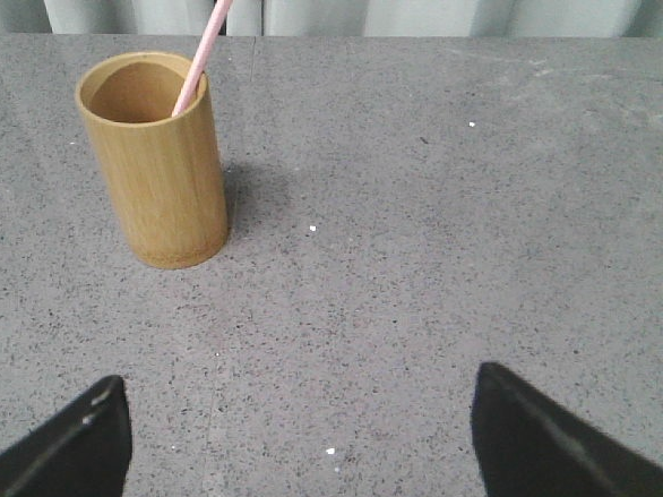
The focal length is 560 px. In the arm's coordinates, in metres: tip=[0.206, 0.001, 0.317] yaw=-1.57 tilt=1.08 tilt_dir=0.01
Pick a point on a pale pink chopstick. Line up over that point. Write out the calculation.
Pale pink chopstick: pixel (200, 58)
Where the gripper would land: below the image
Error right in the image ~ -0.062 m
Error up in the image ~ 0.260 m
Image right, in the arm's axes = (cos(yaw), sin(yaw)) = (cos(-1.57), sin(-1.57)) = (0.001, -1.000)
Image up, in the arm's axes = (-sin(yaw), cos(yaw)) = (1.000, 0.001)
Move = error right * image right + error up * image up = -0.062 * (0.001, -1.000) + 0.260 * (1.000, 0.001) = (0.260, 0.062) m
Goal = tip + move = (0.206, 0.001) + (0.260, 0.062) = (0.466, 0.063) m
Distance to move = sqrt(0.260**2 + 0.062**2) = 0.267 m
Lined up already (within 0.02 m)? 0.267 >= 0.02, so no
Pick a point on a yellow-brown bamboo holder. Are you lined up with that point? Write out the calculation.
Yellow-brown bamboo holder: pixel (156, 159)
Where the gripper would land: below the image
Error right in the image ~ -0.089 m
Error up in the image ~ 0.207 m
Image right, in the arm's axes = (cos(yaw), sin(yaw)) = (cos(-1.57), sin(-1.57)) = (0.001, -1.000)
Image up, in the arm's axes = (-sin(yaw), cos(yaw)) = (1.000, 0.001)
Move = error right * image right + error up * image up = -0.089 * (0.001, -1.000) + 0.207 * (1.000, 0.001) = (0.207, 0.089) m
Goal = tip + move = (0.206, 0.001) + (0.207, 0.089) = (0.413, 0.090) m
Distance to move = sqrt(0.207**2 + 0.089**2) = 0.225 m
Lined up (within 0.02 m)? 0.225 >= 0.02, so no
